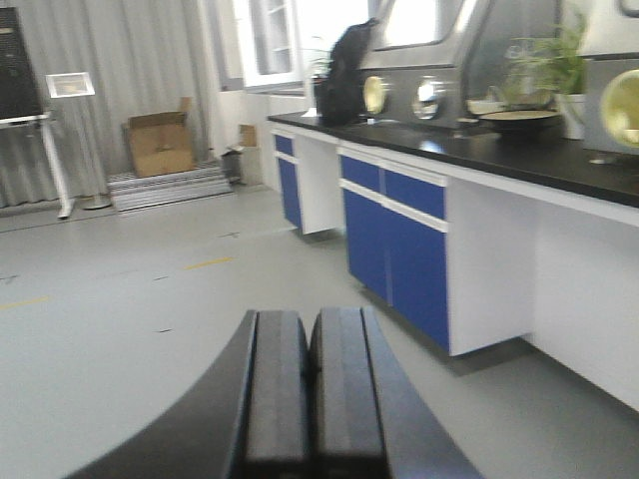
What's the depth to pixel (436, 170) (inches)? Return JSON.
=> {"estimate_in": 57.0}
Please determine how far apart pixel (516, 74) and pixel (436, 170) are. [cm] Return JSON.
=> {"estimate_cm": 49.5}
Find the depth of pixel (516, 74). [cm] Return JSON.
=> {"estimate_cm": 164.0}
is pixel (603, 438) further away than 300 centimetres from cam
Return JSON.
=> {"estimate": false}
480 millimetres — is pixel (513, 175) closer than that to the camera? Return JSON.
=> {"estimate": false}
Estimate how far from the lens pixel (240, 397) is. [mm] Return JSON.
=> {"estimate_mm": 86}
